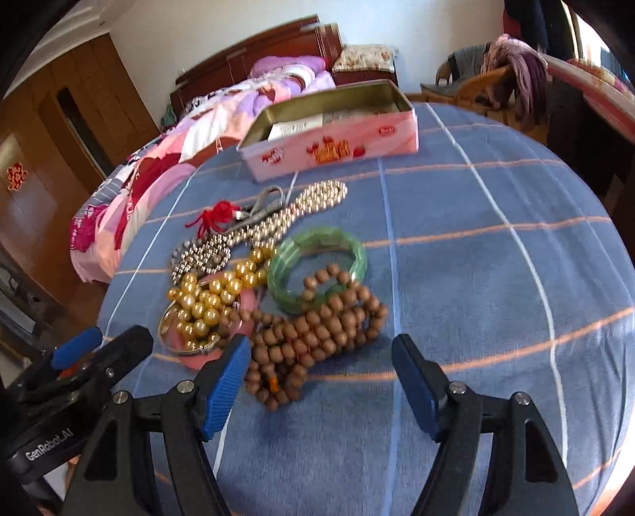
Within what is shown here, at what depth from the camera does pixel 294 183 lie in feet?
0.781

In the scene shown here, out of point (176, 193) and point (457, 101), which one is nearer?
point (176, 193)

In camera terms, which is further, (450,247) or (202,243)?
(202,243)

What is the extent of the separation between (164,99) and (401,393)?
364.7 cm

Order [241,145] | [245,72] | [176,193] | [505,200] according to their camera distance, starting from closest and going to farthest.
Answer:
1. [505,200]
2. [241,145]
3. [176,193]
4. [245,72]

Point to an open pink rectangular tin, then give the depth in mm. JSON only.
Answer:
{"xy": [337, 131], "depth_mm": 210}

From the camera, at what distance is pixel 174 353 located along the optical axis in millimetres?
148

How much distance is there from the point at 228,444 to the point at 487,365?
142 mm

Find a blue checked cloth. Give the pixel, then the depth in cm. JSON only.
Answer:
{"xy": [476, 278], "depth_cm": 12.4}

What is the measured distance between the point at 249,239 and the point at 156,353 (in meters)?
0.123

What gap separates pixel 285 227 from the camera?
0.626 feet

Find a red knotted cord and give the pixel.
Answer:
[214, 216]

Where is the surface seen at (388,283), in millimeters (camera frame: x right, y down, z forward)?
(41, 6, 142)

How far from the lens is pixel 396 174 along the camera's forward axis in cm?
20.2

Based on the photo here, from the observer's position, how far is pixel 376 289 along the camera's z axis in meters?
0.142

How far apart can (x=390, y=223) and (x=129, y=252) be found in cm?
32.8

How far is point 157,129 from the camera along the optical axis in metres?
2.436

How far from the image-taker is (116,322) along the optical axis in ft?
0.607

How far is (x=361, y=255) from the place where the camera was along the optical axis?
145 millimetres

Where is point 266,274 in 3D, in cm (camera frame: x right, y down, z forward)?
(-3.7, 0.1, 16.5)

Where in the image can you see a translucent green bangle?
[317,270]
